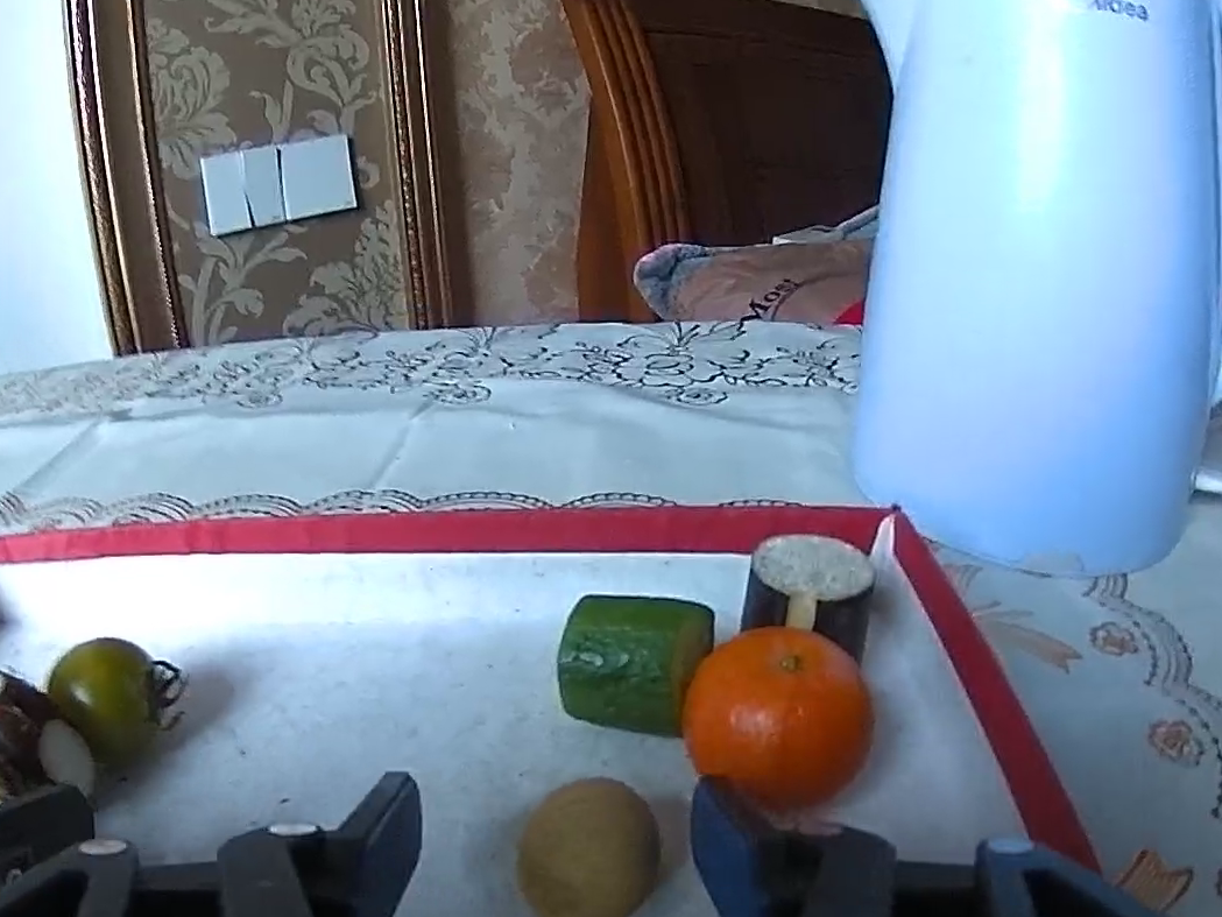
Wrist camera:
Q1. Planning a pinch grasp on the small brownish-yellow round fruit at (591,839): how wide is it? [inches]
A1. Best guess: 1.2in.

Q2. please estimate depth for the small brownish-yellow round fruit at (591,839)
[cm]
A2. Somewhere near 16.1cm.

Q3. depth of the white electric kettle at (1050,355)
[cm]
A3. Approximately 25.5cm.

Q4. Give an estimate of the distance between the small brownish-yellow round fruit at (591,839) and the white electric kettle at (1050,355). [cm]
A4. I'd say 22.6cm.

